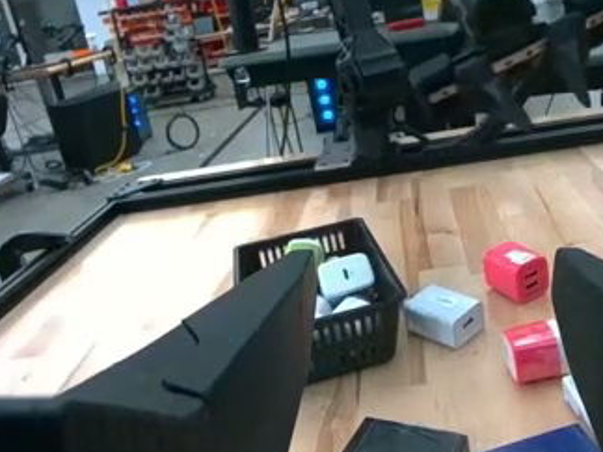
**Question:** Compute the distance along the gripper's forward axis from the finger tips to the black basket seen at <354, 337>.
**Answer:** about 23.4 centimeters

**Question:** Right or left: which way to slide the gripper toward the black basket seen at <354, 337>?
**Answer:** left

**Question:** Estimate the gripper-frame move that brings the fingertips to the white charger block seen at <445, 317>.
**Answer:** 3.2 centimeters right / 18.5 centimeters down / 26.0 centimeters forward

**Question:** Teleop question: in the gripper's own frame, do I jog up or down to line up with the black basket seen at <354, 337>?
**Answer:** down

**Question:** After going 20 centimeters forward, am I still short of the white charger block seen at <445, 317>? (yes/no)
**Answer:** yes

